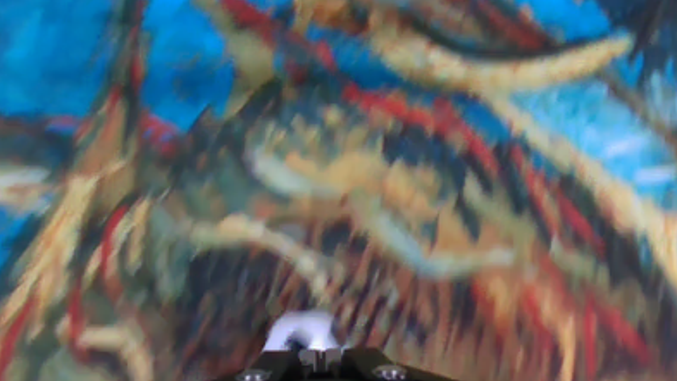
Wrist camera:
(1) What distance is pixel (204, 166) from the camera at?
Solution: 321 millimeters
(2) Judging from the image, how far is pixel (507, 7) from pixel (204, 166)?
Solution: 140 millimeters
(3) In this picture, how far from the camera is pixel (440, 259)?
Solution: 326 millimeters
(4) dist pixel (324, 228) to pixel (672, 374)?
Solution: 159 millimeters
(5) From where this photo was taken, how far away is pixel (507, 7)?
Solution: 317 millimeters
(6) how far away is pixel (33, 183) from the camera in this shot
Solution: 319 millimeters
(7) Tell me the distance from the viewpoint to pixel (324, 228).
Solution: 324 millimeters
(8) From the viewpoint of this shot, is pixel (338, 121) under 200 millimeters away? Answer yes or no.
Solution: no
